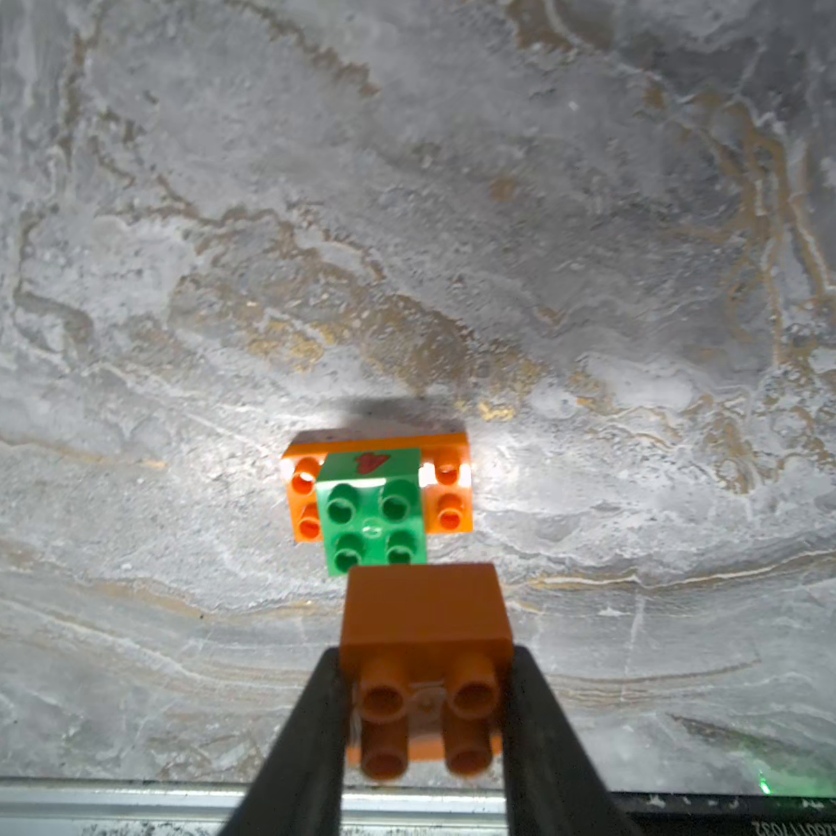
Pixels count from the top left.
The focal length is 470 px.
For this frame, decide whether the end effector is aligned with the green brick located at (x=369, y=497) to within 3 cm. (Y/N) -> Y
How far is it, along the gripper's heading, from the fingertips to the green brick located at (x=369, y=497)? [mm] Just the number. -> 51
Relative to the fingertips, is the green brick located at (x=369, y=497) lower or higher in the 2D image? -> higher
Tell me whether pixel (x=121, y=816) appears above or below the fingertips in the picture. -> below
